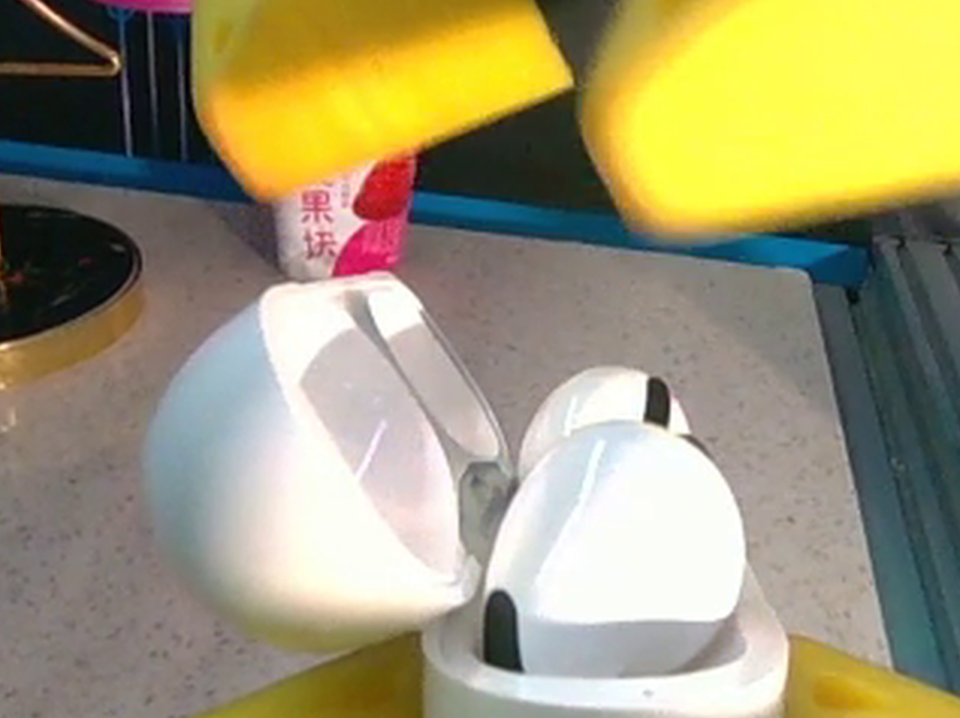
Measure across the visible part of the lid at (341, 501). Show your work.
True span ~ 2.0 cm
Edges: (224, 325), (424, 624)
Apparent span = sqrt((424 - 224)**2 + (624 - 325)**2) = 360 px
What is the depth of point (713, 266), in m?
0.67
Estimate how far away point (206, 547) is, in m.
0.06
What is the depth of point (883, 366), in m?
0.61
